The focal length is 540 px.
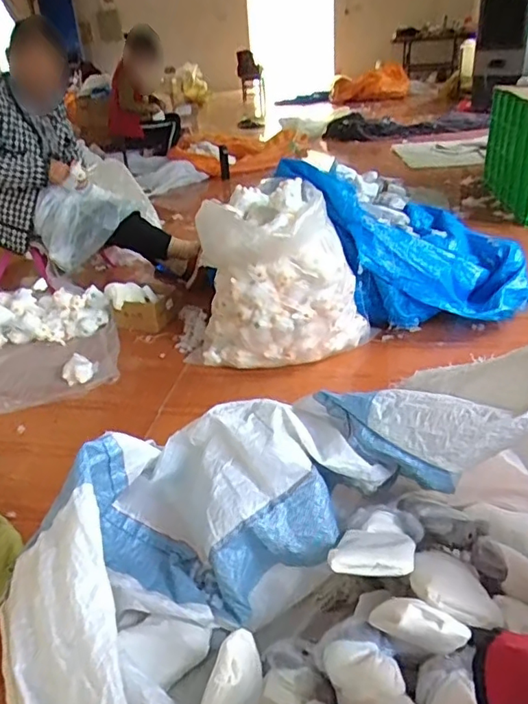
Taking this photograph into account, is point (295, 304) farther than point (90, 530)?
Yes

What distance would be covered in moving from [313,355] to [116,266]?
1.161m

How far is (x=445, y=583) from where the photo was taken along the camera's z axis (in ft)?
2.290

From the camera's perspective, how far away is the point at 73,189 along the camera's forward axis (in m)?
1.841

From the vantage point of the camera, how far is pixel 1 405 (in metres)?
1.442

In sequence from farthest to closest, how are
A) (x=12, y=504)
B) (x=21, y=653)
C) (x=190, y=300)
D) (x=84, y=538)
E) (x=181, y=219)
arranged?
(x=181, y=219)
(x=190, y=300)
(x=12, y=504)
(x=84, y=538)
(x=21, y=653)

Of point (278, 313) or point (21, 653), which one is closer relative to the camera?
point (21, 653)

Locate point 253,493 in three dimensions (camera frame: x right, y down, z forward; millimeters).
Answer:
(-16, 210, 811)

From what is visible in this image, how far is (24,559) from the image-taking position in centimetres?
73.9

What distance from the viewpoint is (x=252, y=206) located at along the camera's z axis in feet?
4.770

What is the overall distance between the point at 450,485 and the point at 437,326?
0.840 meters

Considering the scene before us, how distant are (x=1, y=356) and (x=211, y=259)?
0.744 metres

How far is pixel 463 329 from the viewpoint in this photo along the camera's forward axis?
1603 millimetres

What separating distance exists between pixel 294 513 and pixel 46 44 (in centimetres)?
162.6

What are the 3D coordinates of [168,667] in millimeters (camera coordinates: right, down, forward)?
(-135, 445, 766)

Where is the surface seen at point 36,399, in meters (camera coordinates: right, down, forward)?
(-0.609, 0.128, 1.457)

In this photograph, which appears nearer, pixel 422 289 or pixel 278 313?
pixel 278 313

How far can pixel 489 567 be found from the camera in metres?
0.751

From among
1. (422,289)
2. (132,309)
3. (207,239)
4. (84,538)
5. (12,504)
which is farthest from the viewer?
(132,309)

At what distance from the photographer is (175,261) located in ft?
6.618

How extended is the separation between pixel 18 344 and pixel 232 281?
76.7cm

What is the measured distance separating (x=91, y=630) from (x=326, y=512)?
35.5 centimetres

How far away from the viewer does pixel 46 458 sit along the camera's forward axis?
1.239 metres
